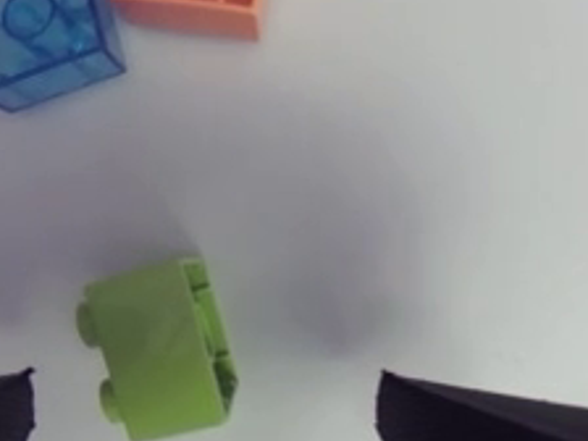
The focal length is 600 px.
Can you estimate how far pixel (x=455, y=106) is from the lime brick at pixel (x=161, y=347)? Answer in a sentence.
I get 0.087 metres.
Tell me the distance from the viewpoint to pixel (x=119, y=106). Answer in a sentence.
It's 0.137 metres away.
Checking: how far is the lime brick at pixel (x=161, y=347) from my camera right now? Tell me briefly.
Around 0.104 metres.
